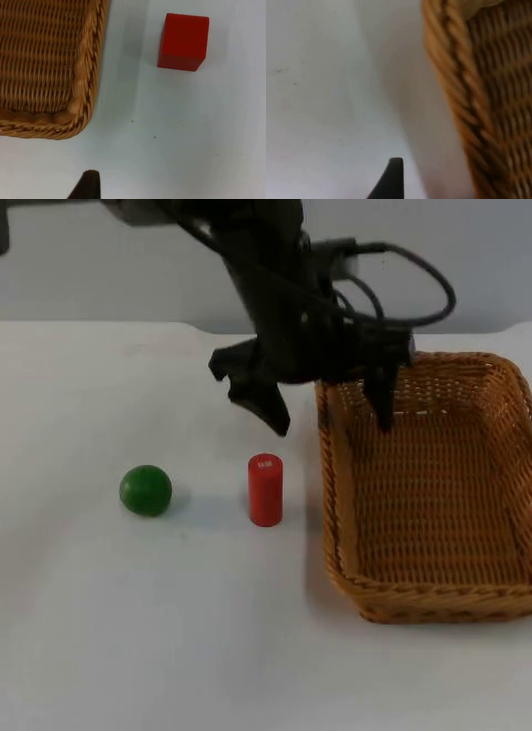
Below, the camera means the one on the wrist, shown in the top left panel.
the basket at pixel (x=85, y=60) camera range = 325 millimetres
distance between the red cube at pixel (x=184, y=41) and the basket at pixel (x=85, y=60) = 113 millimetres
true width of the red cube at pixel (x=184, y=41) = 50 millimetres
